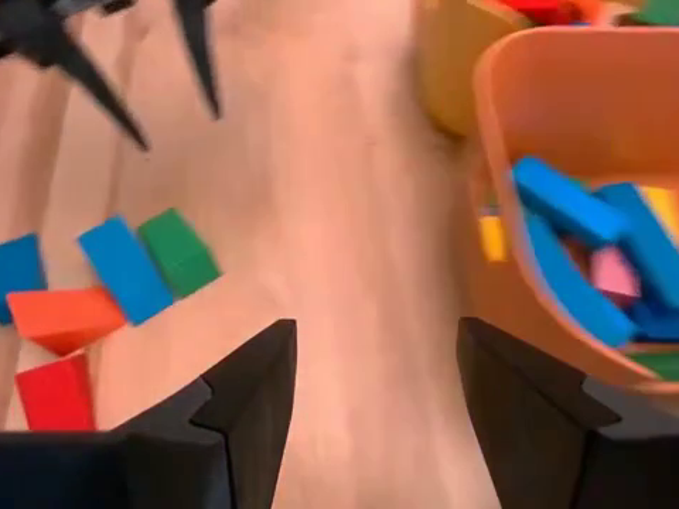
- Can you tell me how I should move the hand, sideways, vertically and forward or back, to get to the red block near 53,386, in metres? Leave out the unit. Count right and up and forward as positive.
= [-0.159, -0.093, 0.105]
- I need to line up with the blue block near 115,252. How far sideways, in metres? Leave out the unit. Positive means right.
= -0.145
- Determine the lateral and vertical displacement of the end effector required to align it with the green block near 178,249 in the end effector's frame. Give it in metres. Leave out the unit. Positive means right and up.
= [-0.107, -0.040]
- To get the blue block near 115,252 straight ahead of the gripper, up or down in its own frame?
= down
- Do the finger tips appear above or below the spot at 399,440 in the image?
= above
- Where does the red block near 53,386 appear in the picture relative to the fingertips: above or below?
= below
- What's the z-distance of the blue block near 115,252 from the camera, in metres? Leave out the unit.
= 0.280
